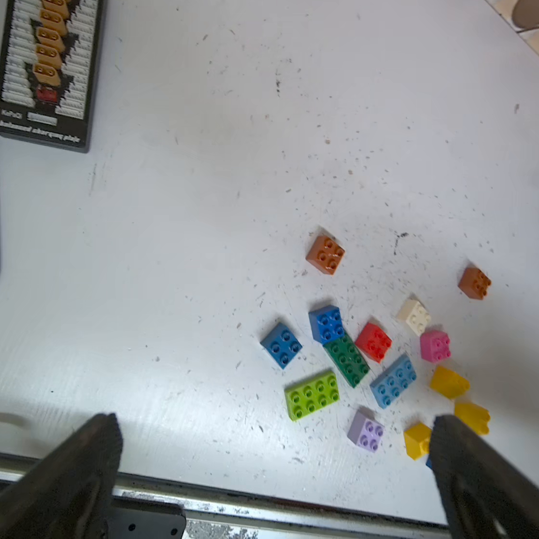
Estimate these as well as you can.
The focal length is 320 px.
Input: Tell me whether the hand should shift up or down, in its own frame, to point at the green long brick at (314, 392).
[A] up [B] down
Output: B
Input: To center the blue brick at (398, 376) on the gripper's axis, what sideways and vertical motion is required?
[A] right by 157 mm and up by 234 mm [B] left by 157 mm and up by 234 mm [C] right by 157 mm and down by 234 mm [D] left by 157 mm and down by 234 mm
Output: C
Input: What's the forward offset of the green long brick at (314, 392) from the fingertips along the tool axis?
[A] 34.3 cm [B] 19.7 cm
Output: B
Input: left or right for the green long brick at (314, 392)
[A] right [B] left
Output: A
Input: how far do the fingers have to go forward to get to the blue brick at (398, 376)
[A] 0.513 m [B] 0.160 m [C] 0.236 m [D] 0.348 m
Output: C
